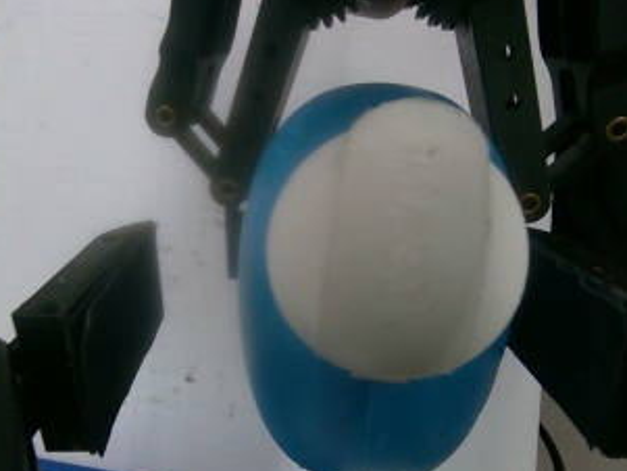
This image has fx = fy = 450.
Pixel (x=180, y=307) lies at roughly 35 centimeters from the camera.
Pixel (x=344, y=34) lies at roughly 36 centimeters from the camera.
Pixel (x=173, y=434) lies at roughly 34 centimeters from the camera.
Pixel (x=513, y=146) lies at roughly 10 centimeters from the camera.
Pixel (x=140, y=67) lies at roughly 37 centimeters from the camera.
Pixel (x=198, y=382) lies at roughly 34 centimeters from the camera.
